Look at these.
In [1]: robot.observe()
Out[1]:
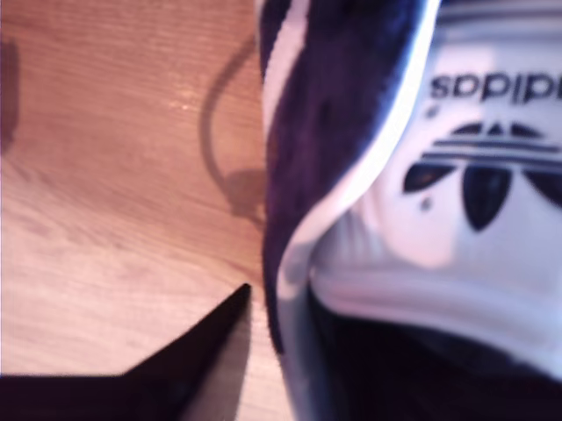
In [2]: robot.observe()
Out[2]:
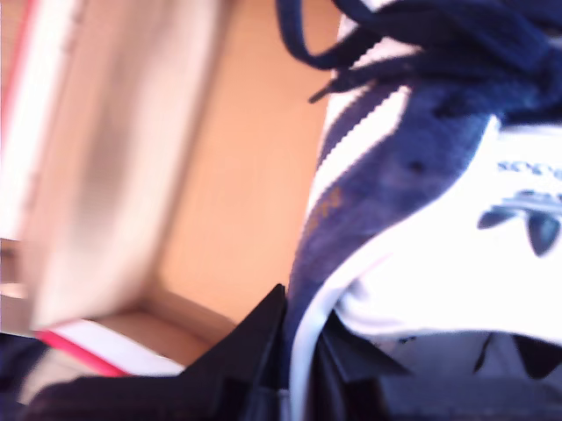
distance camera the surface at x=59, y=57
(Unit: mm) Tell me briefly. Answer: 428 millimeters.
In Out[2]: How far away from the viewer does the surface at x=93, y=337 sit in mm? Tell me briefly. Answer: Approximately 309 millimeters.
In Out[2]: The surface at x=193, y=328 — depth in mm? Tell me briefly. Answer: About 377 millimeters from the camera.
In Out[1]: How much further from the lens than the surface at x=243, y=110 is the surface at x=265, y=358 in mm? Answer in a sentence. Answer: My estimate is 47 millimeters.
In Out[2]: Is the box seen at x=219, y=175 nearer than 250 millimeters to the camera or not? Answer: no
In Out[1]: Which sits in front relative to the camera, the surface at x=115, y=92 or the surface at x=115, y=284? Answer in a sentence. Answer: The surface at x=115, y=92 is nearer the lens.
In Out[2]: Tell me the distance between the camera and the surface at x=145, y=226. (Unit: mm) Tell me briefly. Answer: Estimated at 375 millimeters.
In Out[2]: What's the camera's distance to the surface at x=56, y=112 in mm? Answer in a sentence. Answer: It's roughly 436 millimeters from the lens.
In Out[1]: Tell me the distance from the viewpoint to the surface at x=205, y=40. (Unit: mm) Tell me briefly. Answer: Approximately 132 millimeters.
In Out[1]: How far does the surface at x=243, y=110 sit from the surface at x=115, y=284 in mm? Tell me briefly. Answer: Roughly 102 millimeters.
